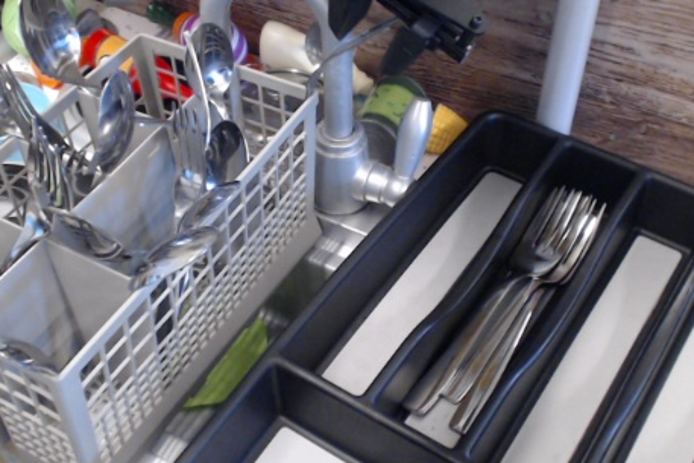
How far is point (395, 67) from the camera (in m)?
0.507
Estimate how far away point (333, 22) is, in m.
0.513
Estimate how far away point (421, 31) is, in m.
0.474
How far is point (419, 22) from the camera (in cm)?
47.5
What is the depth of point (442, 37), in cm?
47.9
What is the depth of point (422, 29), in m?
0.474
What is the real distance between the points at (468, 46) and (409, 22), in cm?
3.3
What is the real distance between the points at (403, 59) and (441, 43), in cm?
2.4
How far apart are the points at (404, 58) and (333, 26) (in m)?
0.049
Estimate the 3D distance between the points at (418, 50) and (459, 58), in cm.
2.2
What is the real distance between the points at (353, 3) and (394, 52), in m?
0.036
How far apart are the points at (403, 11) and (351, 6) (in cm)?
3.4
